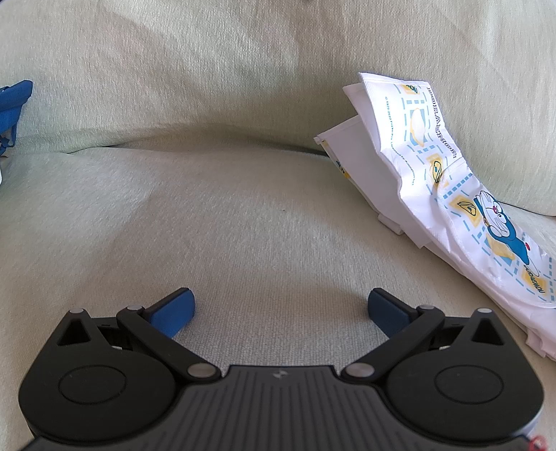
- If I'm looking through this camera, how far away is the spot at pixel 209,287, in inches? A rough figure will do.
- 5 inches
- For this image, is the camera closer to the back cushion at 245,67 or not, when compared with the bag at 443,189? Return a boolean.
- False
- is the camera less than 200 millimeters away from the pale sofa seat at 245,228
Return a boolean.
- True
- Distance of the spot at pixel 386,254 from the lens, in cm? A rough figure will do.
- 16 centimeters
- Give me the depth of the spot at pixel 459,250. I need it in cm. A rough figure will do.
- 14 centimeters
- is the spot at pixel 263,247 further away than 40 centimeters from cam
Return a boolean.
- False
